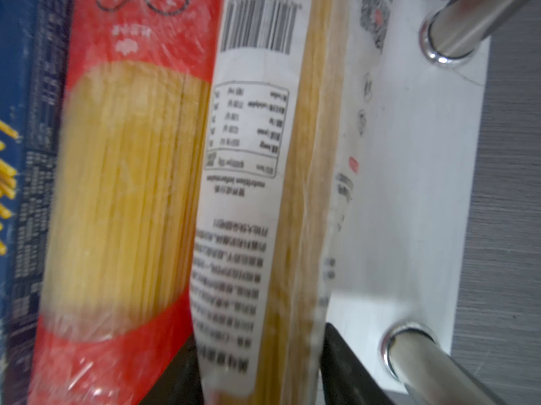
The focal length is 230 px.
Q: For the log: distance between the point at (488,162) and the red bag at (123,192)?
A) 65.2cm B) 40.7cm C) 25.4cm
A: C
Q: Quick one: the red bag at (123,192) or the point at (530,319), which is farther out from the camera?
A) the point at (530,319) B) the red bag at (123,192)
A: A
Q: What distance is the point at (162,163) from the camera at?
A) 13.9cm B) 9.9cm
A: B
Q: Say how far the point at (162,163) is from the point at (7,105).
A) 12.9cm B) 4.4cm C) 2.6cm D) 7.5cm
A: D
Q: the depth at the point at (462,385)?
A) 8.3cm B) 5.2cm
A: A
